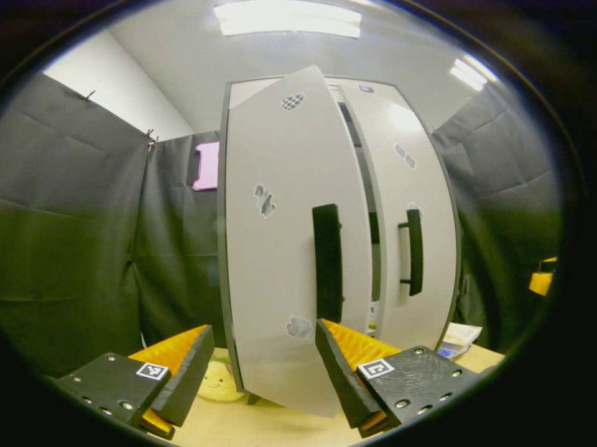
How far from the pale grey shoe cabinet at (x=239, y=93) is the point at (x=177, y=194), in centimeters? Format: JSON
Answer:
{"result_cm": 76.0}
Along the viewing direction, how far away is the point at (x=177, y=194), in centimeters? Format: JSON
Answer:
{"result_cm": 94.7}
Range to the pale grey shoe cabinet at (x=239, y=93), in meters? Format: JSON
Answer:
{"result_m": 0.444}
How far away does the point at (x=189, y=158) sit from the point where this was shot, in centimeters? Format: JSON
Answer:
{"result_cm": 101.2}
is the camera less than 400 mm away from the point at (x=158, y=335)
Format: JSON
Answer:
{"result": false}
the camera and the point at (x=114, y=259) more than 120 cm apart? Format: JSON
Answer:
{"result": false}
